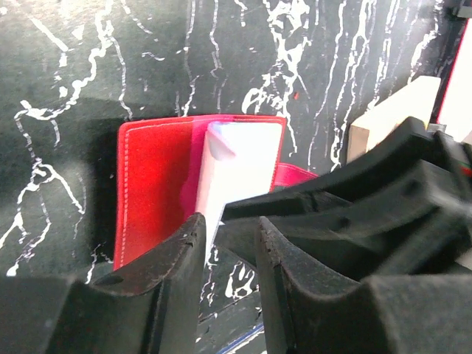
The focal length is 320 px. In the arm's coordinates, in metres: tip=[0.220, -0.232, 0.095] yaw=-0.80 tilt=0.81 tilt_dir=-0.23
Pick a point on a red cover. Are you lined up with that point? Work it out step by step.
Red cover: at (160, 143)
Where the gripper would land, going straight down: (153, 169)
Gap right in the picture ≈ 0.008 m
Gap up in the picture ≈ 0.015 m
Picture right, in the arm's axes = (cos(yaw), sin(yaw)) = (cos(-0.80), sin(-0.80)) = (0.697, -0.717)
Picture up, in the arm's axes = (-sin(yaw), cos(yaw)) = (0.717, 0.697)
Move = gap right · picture right + gap up · picture up = 0.008 · (0.697, -0.717) + 0.015 · (0.717, 0.697) = (0.016, 0.005) m
Goal = tip + move = (0.220, -0.232) + (0.016, 0.005) = (0.236, -0.227) m
Length of the move = √(0.016² + 0.005²) = 0.017 m
Lined up (within 0.02 m)? 0.017 < 0.02, so yes
